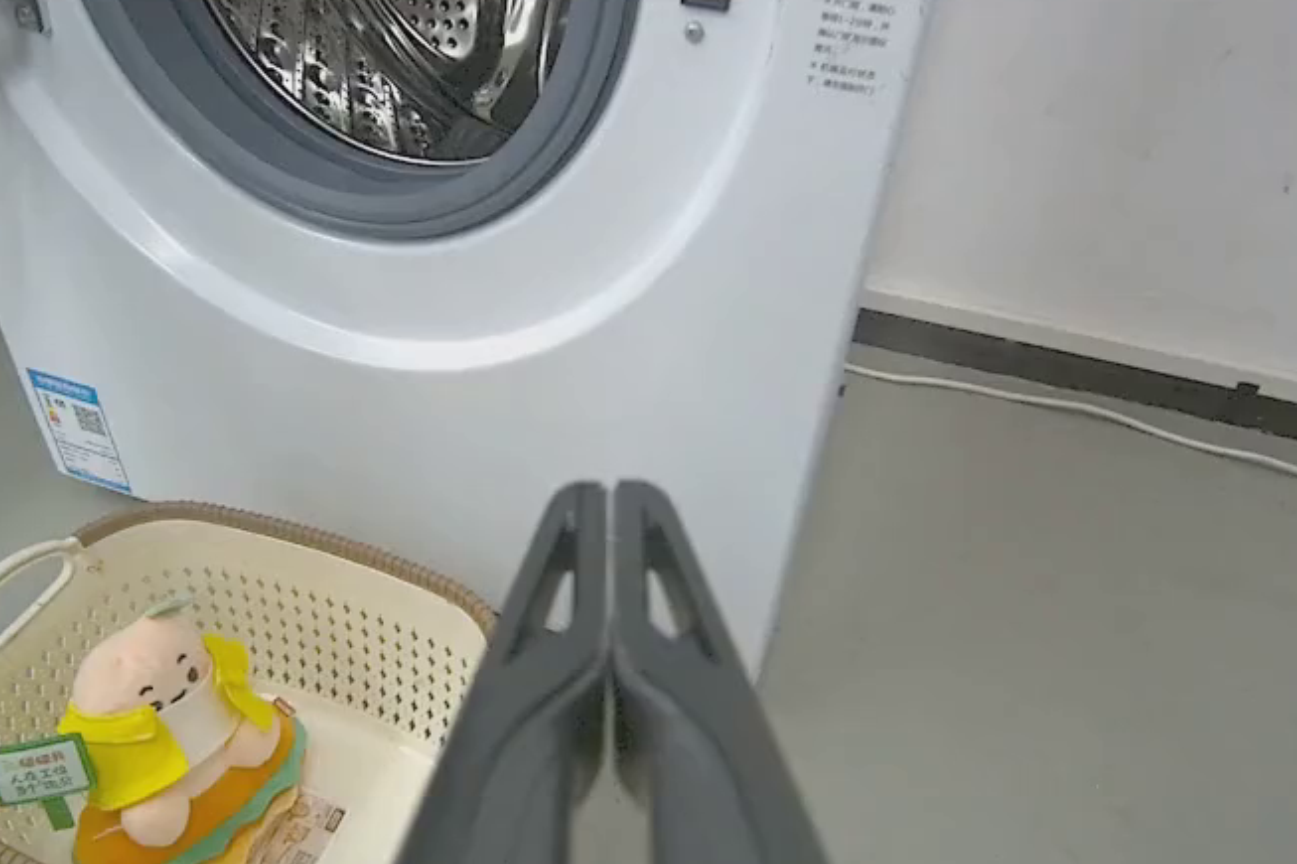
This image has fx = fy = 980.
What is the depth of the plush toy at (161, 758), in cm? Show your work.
True span: about 13.9 cm
Edges: (71, 697), (267, 829)
Span in pixels = sqrt((267 - 71)^2 + (829 - 697)^2) = 236 px
Distance from the camera = focal length * true span / span in pixels = 980 * 13.9 / 236 = 57.7 cm
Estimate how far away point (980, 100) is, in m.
0.913
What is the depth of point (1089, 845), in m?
0.645
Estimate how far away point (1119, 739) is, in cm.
70.9
